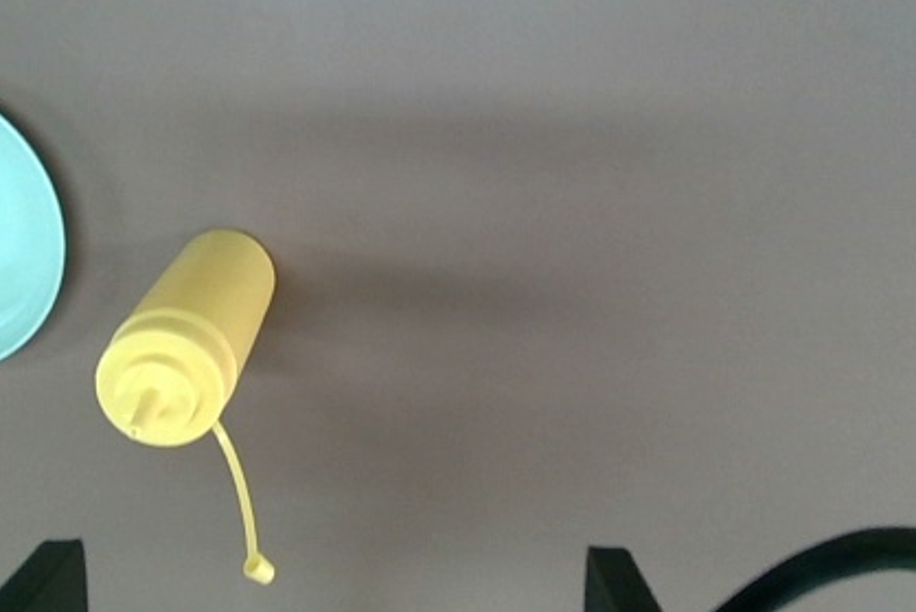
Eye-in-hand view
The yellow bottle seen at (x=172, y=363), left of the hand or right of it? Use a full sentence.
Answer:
In the photo, the yellow bottle seen at (x=172, y=363) is found to the left of the gripper.
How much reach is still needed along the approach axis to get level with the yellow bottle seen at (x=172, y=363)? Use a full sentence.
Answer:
Measured along the approach axis, the fingertips are short of the yellow bottle seen at (x=172, y=363) by 22.6 cm.
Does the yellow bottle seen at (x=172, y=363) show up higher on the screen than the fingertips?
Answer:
Yes.
